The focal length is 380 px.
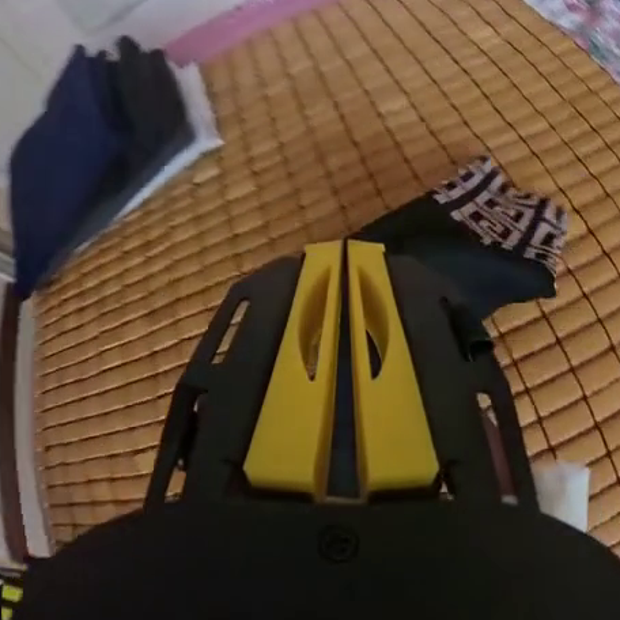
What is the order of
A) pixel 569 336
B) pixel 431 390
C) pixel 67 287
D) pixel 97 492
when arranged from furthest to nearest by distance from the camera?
pixel 67 287, pixel 97 492, pixel 569 336, pixel 431 390

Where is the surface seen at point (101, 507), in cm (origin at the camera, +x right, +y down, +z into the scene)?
(-24.3, 23.7, 38.6)

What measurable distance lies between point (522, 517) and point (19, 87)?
1.083 meters

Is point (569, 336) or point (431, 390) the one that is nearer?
point (431, 390)

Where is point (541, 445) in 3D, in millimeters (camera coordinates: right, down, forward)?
(185, 118, 270)

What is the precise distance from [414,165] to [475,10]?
319mm

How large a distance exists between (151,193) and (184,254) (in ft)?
0.435

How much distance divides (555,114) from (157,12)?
27.05 inches

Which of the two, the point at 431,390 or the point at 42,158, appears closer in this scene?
the point at 431,390

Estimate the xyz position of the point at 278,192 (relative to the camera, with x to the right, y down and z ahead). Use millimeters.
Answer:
(-39, -135, 427)

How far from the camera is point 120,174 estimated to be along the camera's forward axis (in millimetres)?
423

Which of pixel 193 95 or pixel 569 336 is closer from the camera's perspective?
pixel 569 336

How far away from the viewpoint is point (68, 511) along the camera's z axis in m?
0.399

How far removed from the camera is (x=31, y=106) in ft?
2.341

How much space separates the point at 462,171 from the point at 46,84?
0.798 meters

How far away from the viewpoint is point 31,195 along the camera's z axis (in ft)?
1.564

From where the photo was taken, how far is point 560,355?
283 mm

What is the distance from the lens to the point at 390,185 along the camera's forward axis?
1.252 ft

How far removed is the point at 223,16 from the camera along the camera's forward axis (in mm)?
582

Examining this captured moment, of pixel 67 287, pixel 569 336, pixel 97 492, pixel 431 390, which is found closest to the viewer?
pixel 431 390

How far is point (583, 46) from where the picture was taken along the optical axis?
1.129 ft

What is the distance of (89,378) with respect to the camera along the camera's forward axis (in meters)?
0.444

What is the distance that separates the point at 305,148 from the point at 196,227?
6.51 inches
